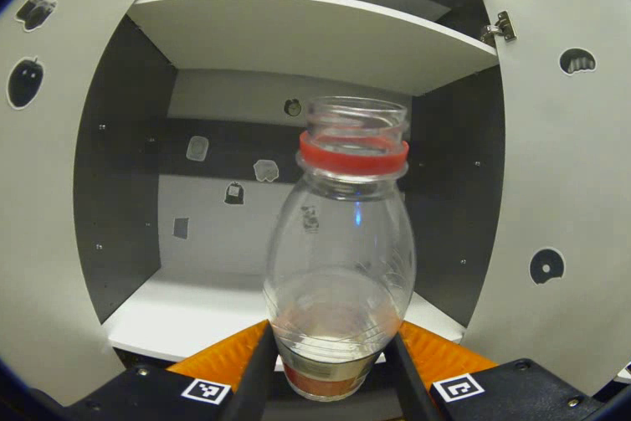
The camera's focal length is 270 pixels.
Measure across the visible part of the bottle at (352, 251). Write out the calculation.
True size ≈ 5.5 cm
Opposite edges: (269, 244), (415, 257)
Size in the image = √((415 - 269)² + (257 - 244)²) = 147 px
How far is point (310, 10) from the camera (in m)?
0.248
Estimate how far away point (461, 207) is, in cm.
37.3
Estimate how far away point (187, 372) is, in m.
0.074
